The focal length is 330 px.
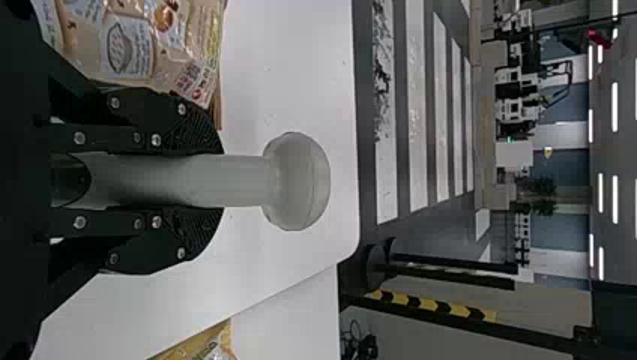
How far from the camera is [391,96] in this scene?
8.790 ft

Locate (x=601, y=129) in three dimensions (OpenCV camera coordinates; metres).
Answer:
(8.299, -1.464, 9.653)

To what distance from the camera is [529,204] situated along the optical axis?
40.262ft

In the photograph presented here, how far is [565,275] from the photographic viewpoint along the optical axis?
11.773 meters

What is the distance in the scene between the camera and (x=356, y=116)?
217.3 centimetres

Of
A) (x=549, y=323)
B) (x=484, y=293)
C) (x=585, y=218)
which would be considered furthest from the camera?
(x=585, y=218)

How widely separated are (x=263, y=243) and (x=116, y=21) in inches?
10.13

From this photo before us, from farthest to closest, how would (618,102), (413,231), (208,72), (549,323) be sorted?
1. (618,102)
2. (413,231)
3. (549,323)
4. (208,72)

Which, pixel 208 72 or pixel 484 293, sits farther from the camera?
pixel 484 293

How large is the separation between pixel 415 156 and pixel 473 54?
364.8 centimetres

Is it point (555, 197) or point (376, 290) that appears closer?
point (376, 290)

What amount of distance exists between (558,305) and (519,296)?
218 mm

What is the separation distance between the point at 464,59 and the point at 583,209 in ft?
31.924

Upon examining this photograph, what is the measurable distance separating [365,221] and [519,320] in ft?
3.512

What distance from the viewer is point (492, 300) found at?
2.131 meters

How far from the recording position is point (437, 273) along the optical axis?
2.051 m

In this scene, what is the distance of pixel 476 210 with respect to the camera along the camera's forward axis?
19.983 ft

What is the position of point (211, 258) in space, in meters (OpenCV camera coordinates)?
(-0.110, 0.079, 0.319)

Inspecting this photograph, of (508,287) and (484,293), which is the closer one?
(508,287)

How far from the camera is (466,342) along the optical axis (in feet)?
6.342

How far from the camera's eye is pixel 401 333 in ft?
7.096

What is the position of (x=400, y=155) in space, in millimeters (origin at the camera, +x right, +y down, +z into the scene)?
(668, -204, 2843)

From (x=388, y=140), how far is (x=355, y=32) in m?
0.860
